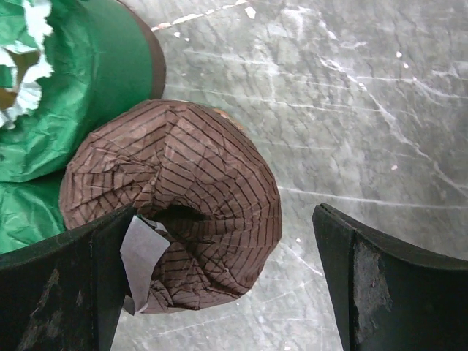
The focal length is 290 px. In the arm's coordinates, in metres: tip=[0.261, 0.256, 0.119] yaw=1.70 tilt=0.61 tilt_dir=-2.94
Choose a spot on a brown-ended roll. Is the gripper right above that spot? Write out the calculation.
Brown-ended roll: at (175, 219)
Spot straight below the gripper: (233, 205)
Error right in the image ≈ -0.029 m
Error up in the image ≈ -0.005 m
Image right, in the arm's axes = (cos(yaw), sin(yaw)) = (cos(1.70), sin(1.70)) = (-0.129, 0.992)
Image up, in the arm's axes = (-sin(yaw), cos(yaw)) = (-0.992, -0.129)
Move = error right · image right + error up · image up = -0.029 · (-0.129, 0.992) + (-0.005) · (-0.992, -0.129) = (0.009, -0.028) m
Goal = tip + move = (0.261, 0.256) + (0.009, -0.028) = (0.270, 0.228) m
Distance to move = √(0.009² + (-0.028)²) = 0.029 m
Lined up (within 0.02 m)? 0.029 ≥ 0.02, so no
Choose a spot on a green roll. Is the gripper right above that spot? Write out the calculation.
Green roll: at (66, 88)
Spot straight below the gripper: (233, 205)
Error right in the image ≈ -0.071 m
Error up in the image ≈ 0.058 m
Image right, in the arm's axes = (cos(yaw), sin(yaw)) = (cos(1.70), sin(1.70)) = (-0.129, 0.992)
Image up, in the arm's axes = (-sin(yaw), cos(yaw)) = (-0.992, -0.129)
Move = error right · image right + error up · image up = -0.071 · (-0.129, 0.992) + 0.058 · (-0.992, -0.129) = (-0.048, -0.078) m
Goal = tip + move = (0.261, 0.256) + (-0.048, -0.078) = (0.213, 0.178) m
Distance to move = √((-0.048)² + (-0.078)²) = 0.092 m
Lined up (within 0.02 m)? 0.092 ≥ 0.02, so no
